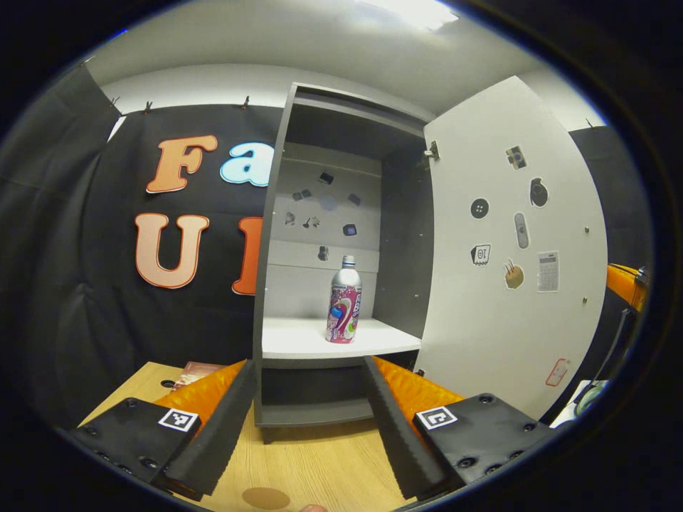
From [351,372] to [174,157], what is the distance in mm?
1091

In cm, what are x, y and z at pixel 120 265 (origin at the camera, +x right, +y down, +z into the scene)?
(-82.7, 3.8, 55.6)

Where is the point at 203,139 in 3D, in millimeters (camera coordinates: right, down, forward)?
(-536, -549, 682)

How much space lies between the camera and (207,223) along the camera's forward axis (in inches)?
26.75

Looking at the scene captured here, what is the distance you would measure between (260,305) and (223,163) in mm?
705

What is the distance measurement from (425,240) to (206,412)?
520 millimetres

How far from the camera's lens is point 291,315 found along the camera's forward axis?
0.618m

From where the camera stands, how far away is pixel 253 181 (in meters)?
0.749

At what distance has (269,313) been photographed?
1.965 feet

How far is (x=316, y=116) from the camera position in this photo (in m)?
0.434

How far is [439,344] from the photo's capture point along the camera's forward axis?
15.35 inches

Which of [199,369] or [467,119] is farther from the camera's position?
[199,369]

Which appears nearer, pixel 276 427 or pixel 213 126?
pixel 276 427

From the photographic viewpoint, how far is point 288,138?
588 mm

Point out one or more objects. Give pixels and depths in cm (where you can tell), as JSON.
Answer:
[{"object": "open cabinet", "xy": [272, 235]}, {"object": "bench", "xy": [309, 461]}, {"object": "cabinet shelf", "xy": [309, 339], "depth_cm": 41.8}, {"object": "bottle", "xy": [344, 301], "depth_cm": 42.1}]

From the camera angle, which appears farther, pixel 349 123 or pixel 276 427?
pixel 349 123

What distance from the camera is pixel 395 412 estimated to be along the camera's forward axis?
0.082m

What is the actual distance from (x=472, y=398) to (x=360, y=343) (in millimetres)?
363
